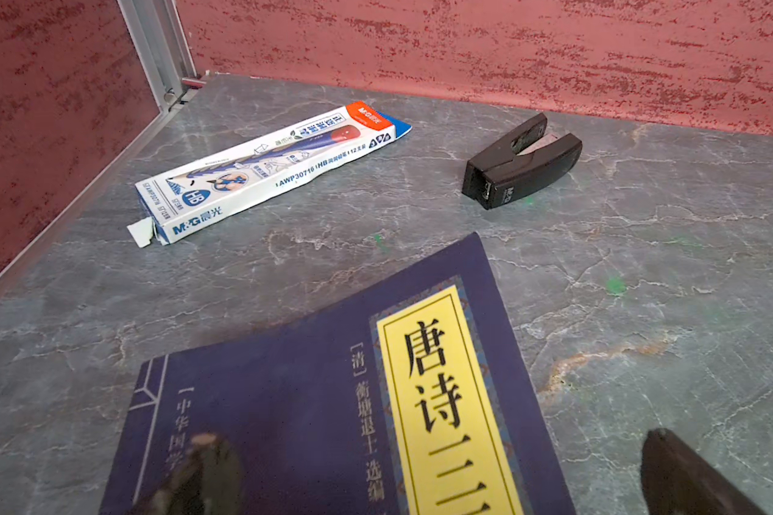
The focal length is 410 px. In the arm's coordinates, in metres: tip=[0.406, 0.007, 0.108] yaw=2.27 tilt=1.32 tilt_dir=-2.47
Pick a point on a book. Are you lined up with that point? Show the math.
Book: at (302, 427)
Spot straight below the gripper: (432, 484)
Error right in the image ≈ -0.040 m
Error up in the image ≈ 0.018 m
Image right, in the arm's axes = (cos(yaw), sin(yaw)) = (cos(2.27), sin(2.27)) = (-0.644, 0.765)
Image up, in the arm's axes = (-sin(yaw), cos(yaw)) = (-0.765, -0.644)
Move = error right × image right + error up × image up = -0.040 × (-0.644, 0.765) + 0.018 × (-0.765, -0.644) = (0.012, -0.042) m
New position = tip + move = (0.406, 0.007) + (0.012, -0.042) = (0.418, -0.035) m
Distance to move = √(0.012² + (-0.042)²) = 0.044 m
Lined up (within 0.02 m)? 0.044 ≥ 0.02, so no
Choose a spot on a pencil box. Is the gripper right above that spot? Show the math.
Pencil box: at (265, 165)
Spot straight below the gripper: (432, 484)
Error right in the image ≈ -0.117 m
Error up in the image ≈ 0.207 m
Image right, in the arm's axes = (cos(yaw), sin(yaw)) = (cos(2.27), sin(2.27)) = (-0.644, 0.765)
Image up, in the arm's axes = (-sin(yaw), cos(yaw)) = (-0.765, -0.644)
Move = error right × image right + error up × image up = -0.117 × (-0.644, 0.765) + 0.207 × (-0.765, -0.644) = (-0.083, -0.223) m
New position = tip + move = (0.406, 0.007) + (-0.083, -0.223) = (0.323, -0.216) m
Distance to move = √((-0.083)² + (-0.223)²) = 0.238 m
Lined up (within 0.02 m)? 0.238 ≥ 0.02, so no
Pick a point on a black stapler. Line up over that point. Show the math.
Black stapler: at (521, 159)
Spot straight below the gripper: (432, 484)
Error right in the image ≈ 0.069 m
Error up in the image ≈ 0.222 m
Image right, in the arm's axes = (cos(yaw), sin(yaw)) = (cos(2.27), sin(2.27)) = (-0.644, 0.765)
Image up, in the arm's axes = (-sin(yaw), cos(yaw)) = (-0.765, -0.644)
Move = error right × image right + error up × image up = 0.069 × (-0.644, 0.765) + 0.222 × (-0.765, -0.644) = (-0.214, -0.090) m
New position = tip + move = (0.406, 0.007) + (-0.214, -0.090) = (0.192, -0.083) m
Distance to move = √((-0.214)² + (-0.090)²) = 0.232 m
Lined up before the move (within 0.02 m)? 0.232 ≥ 0.02, so no
